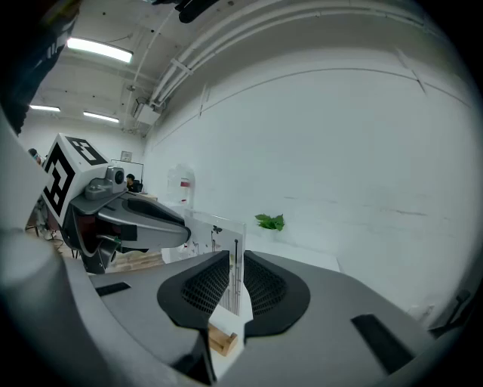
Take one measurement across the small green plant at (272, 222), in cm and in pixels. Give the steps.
Real span: about 16.0 cm
Edges: (259, 222), (284, 222)
Apparent span = 284 - 259 = 25 px
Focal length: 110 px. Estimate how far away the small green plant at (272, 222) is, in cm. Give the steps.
Distance from the camera = focal length * real span / apparent span = 110 * 16.0 / 25 = 70.4 cm
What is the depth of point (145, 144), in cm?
353.9
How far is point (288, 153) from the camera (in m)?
0.718
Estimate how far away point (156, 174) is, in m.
2.234
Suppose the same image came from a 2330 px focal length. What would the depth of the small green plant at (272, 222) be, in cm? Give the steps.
Distance from the camera = focal length * real span / apparent span = 2330 * 16.0 / 25 = 1491.2 cm
